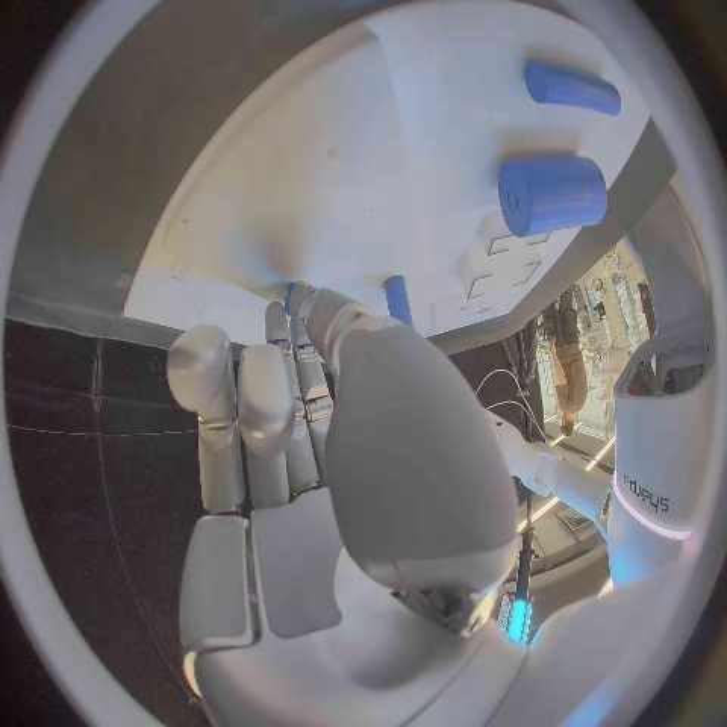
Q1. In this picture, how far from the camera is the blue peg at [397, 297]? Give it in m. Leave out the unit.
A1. 0.145

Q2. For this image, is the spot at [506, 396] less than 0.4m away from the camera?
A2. No.

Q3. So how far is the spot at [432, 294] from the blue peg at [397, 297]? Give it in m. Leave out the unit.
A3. 0.085

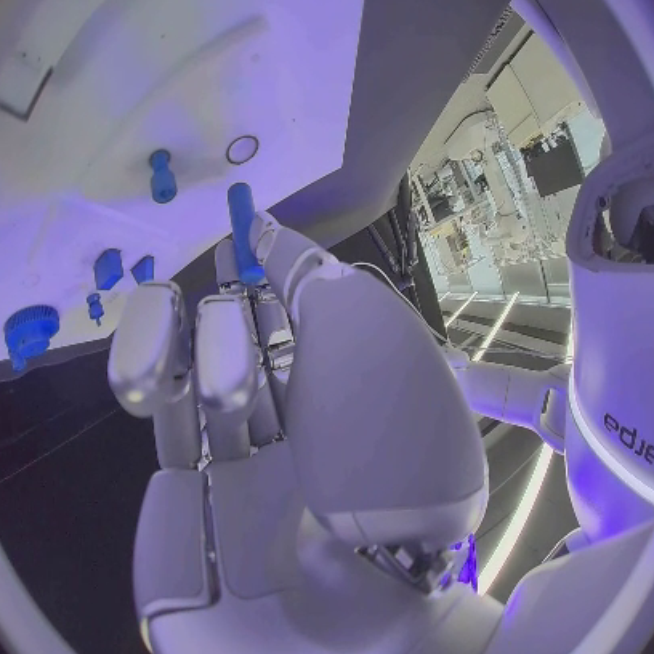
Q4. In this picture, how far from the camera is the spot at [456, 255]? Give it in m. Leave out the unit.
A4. 2.715

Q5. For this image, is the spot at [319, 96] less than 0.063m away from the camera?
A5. No.

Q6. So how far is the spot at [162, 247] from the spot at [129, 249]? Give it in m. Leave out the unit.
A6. 0.035

